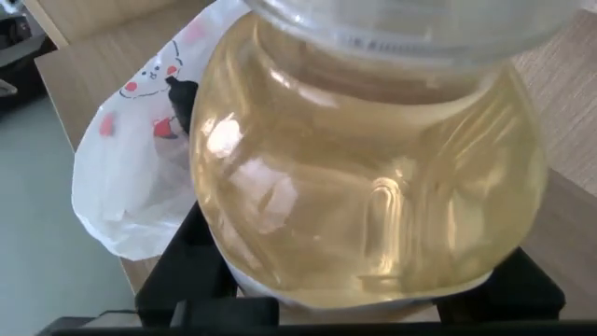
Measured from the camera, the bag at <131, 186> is 0.334 m away.
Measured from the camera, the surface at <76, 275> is 1.008 m away.
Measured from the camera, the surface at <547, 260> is 0.319 m away.
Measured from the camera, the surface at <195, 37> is 0.329 m away.
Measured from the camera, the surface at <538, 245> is 0.329 m away.
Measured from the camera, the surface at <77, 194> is 0.271 m away.
